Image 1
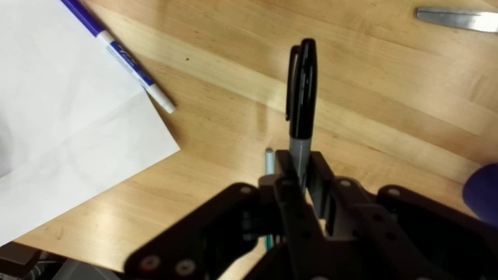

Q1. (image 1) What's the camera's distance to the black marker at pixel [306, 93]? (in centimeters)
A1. 14.6

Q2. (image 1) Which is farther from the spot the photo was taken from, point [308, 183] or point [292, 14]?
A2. point [292, 14]

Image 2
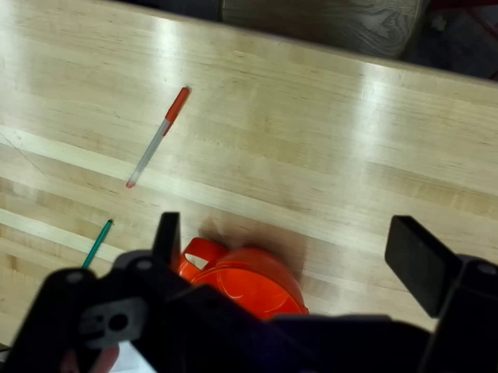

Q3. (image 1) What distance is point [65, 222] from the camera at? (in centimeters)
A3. 32.1

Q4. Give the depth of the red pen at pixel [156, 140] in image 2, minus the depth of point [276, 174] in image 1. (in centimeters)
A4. 29.9

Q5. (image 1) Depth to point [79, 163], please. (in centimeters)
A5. 29.2

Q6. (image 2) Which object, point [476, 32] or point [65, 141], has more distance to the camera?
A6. point [476, 32]

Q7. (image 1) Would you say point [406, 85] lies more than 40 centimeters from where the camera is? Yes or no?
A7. No

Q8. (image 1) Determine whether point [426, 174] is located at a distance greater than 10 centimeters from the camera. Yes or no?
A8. Yes

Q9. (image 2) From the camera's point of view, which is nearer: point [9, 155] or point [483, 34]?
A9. point [9, 155]

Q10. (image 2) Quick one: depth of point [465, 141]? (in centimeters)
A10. 39.0

